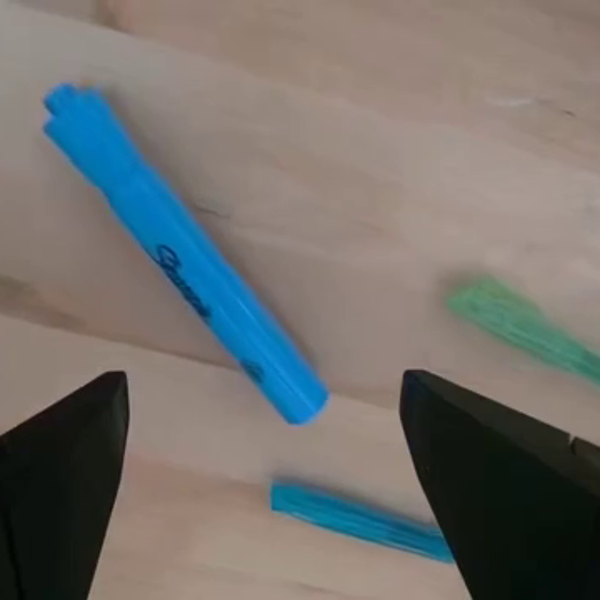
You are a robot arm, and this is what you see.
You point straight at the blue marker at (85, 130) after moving 45 mm left and 50 mm up.
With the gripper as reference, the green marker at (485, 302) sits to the right.
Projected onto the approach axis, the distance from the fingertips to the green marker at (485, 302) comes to 69 mm.
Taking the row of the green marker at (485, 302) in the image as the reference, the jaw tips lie below it.
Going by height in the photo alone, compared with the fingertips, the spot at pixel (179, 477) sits lower.
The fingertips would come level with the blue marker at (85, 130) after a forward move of 49 mm.
